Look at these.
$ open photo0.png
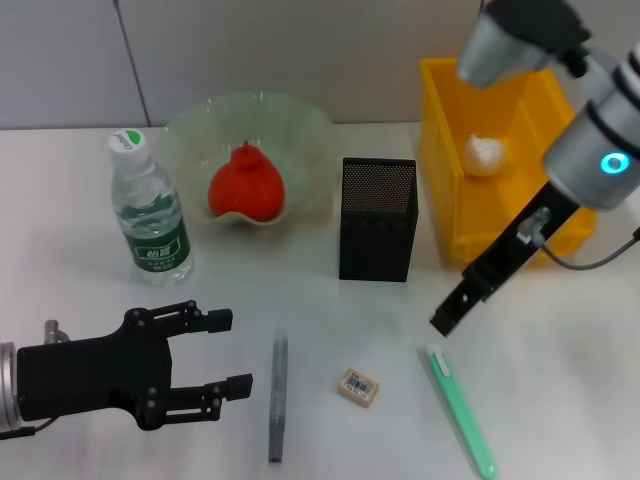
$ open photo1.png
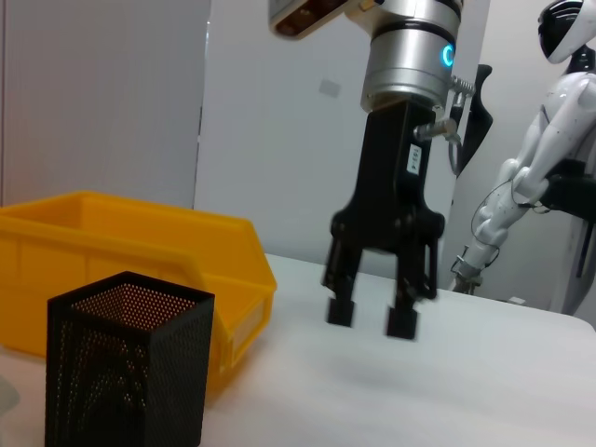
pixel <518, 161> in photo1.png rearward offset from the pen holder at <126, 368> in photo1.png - 170.7 centimetres.
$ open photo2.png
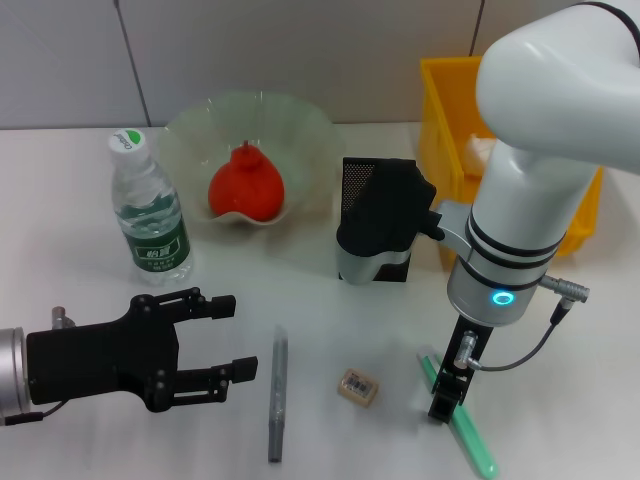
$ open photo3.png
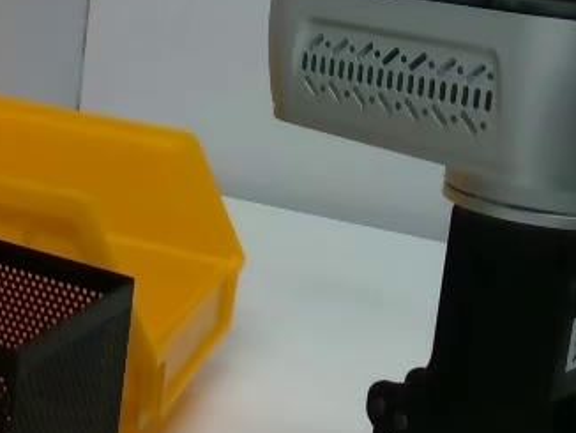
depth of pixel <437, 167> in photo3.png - 87.2 centimetres.
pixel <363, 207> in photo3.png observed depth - 89.0 centimetres.
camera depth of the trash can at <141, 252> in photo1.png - 42.8 centimetres.
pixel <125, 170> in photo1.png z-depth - 72.3 centimetres.
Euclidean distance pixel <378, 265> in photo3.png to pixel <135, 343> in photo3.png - 36.9 centimetres.
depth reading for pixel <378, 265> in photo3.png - 76.7 centimetres.
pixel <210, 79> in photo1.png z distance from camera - 88.6 centimetres.
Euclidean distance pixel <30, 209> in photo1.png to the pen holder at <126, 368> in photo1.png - 25.2 centimetres.
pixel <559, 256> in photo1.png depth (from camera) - 254.8 centimetres.
